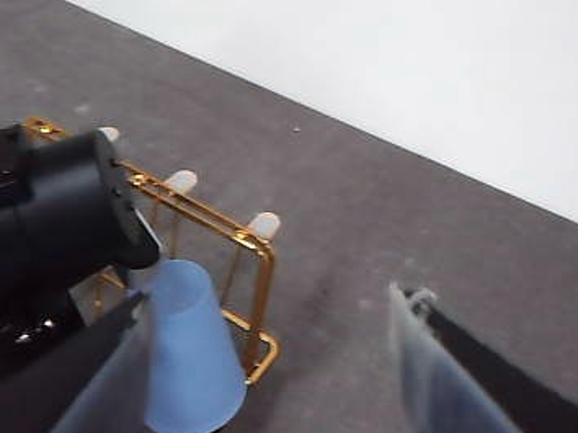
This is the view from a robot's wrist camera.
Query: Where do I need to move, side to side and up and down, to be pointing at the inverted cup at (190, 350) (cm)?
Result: In the wrist camera view, aligning the jaws with the inverted cup at (190, 350) takes a move of 6.3 cm to the left and 21.6 cm down.
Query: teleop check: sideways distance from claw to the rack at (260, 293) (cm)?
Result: Taken left-right from the claw, the rack at (260, 293) is located 1.9 cm to the left.
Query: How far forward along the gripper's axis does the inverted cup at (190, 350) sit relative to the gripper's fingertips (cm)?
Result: The along-axis distance from the fingertips to the inverted cup at (190, 350) works out to 29.4 cm.
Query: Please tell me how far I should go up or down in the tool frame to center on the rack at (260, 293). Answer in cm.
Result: In the end effector's frame, the vertical correction needed to align with the rack at (260, 293) is 20.6 cm down.
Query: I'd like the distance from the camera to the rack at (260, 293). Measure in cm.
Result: The distance from the camera to the rack at (260, 293) is 53.5 cm.
